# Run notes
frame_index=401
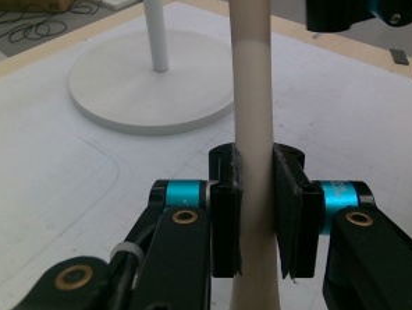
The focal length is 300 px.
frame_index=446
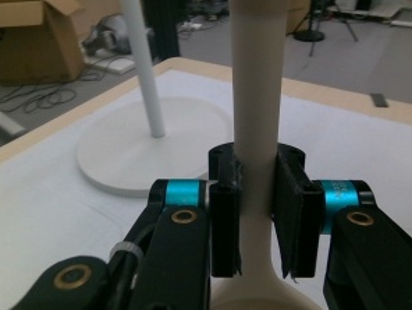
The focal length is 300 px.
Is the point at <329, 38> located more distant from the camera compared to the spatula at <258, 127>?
Yes

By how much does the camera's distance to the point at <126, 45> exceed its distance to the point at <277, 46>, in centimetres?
222.8

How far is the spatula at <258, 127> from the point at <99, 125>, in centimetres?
38.7

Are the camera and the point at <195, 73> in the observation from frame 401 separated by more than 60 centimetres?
No

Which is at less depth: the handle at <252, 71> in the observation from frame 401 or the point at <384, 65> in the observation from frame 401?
handle at <252, 71> in the observation from frame 401

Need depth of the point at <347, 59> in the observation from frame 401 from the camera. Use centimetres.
40.8

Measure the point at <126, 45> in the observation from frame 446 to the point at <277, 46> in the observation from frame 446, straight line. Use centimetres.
244.7

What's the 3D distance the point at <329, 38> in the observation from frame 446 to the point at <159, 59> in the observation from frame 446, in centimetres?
178.8

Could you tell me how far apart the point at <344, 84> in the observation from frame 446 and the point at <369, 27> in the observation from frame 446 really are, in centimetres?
133.3

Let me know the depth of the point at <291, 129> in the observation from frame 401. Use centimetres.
30.9

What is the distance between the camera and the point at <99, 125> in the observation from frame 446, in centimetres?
43.3

